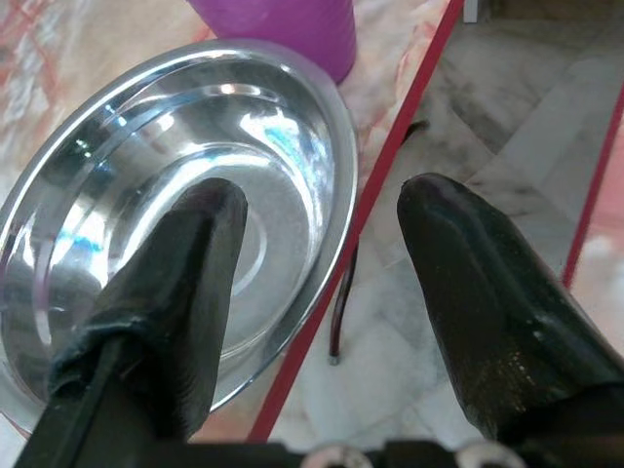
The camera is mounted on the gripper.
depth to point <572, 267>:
0.120 m
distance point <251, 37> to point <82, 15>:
0.299 m
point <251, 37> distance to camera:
0.153 m
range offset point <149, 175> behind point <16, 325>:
0.033 m
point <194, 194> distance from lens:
0.081 m
